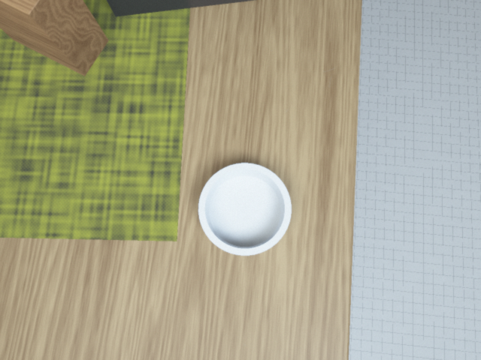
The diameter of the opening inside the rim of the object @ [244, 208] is 2 inches.
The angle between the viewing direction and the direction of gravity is 12 degrees.
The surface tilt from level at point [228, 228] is 0 degrees.
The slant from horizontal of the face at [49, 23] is 90 degrees.
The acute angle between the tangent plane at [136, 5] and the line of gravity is 0 degrees.
